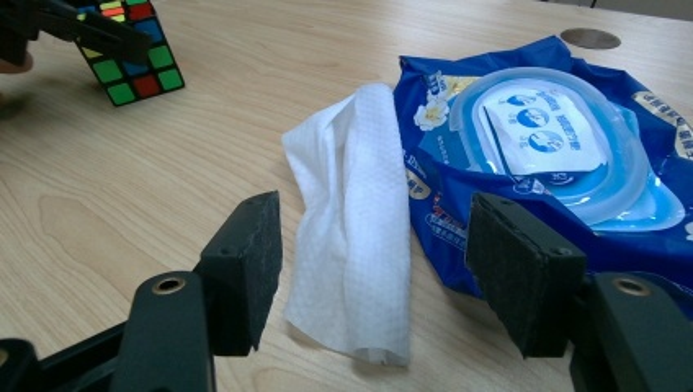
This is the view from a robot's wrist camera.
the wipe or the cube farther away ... The cube
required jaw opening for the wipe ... 2.0 inches
